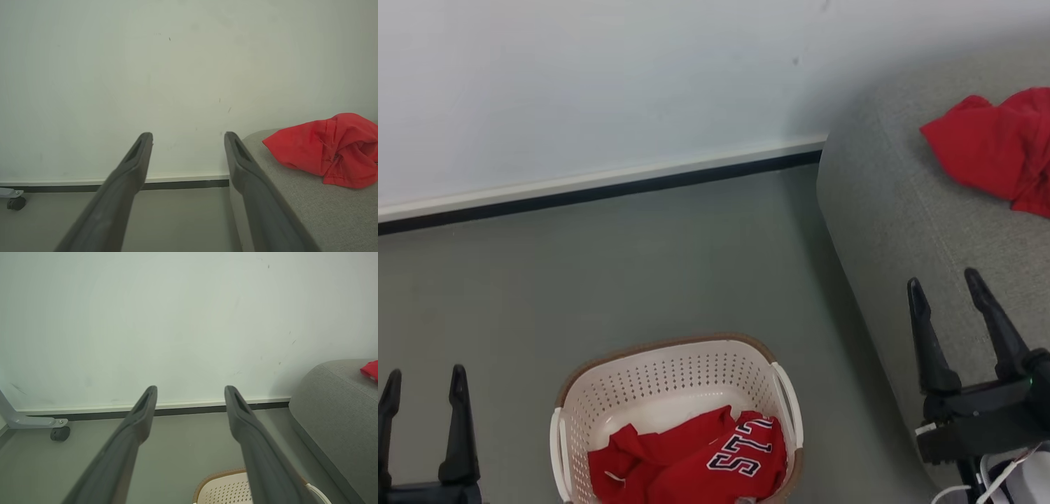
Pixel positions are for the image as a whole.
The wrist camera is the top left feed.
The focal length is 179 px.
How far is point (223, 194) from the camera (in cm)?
72.6
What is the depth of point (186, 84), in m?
0.587
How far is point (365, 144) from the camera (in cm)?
26.6
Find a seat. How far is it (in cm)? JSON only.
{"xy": [364, 214], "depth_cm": 23.6}
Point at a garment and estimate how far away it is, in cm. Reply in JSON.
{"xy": [331, 150], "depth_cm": 28.1}
